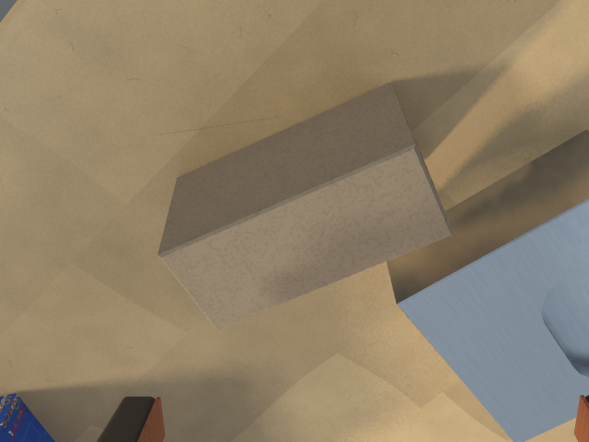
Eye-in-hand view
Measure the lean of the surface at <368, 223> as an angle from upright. around 90°
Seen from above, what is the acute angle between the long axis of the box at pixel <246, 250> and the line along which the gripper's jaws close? around 24°
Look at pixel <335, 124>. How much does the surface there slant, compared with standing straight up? around 0°
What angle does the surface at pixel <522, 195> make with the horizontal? around 90°
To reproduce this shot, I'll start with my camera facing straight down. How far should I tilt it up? around 34°
